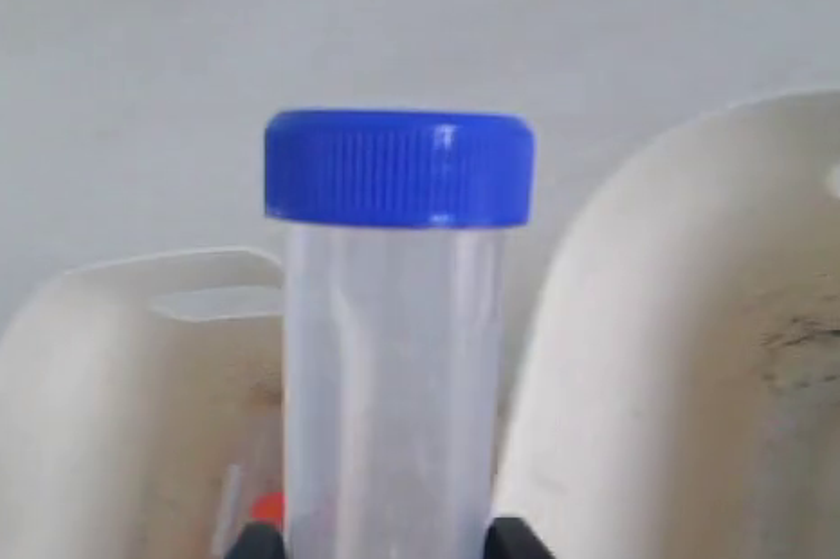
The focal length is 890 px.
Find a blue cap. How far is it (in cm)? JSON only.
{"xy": [384, 170], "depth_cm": 10.3}
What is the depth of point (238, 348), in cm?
38.4
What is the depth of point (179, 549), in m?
0.410
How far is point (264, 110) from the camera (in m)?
0.533
